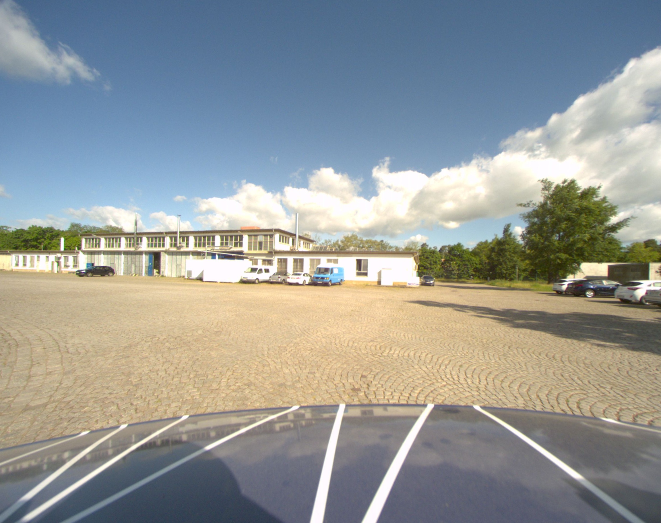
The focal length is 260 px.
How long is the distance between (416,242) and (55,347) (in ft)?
264

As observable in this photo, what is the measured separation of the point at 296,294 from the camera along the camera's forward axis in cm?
1767

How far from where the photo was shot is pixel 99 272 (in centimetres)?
4006

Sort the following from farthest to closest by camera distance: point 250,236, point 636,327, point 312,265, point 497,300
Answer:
point 250,236 → point 312,265 → point 497,300 → point 636,327

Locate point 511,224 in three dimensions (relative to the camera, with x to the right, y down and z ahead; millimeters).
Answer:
(40811, -8217, 57076)

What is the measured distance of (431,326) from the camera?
8649 millimetres

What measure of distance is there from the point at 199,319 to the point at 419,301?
13.7m

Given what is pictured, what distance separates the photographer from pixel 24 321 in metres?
8.31

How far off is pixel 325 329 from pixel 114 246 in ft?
184

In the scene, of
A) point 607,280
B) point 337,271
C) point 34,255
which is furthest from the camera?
point 34,255

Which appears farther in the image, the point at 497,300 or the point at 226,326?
the point at 497,300

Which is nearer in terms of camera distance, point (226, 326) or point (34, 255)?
point (226, 326)

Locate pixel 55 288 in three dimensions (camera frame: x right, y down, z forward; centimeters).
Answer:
(-1946, 194, 1949)

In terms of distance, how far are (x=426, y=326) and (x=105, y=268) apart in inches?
1968

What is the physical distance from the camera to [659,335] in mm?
7766

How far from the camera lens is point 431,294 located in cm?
2281

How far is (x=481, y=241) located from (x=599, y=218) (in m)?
52.7

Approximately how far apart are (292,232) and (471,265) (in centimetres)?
5548

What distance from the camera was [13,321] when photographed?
8.44 metres

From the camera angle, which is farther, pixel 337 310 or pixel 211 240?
pixel 211 240

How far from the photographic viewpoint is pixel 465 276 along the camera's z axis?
71220 millimetres

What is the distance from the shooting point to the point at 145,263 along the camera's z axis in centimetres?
4567

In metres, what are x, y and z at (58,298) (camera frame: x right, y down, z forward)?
(-13.46, 1.88, 13.57)
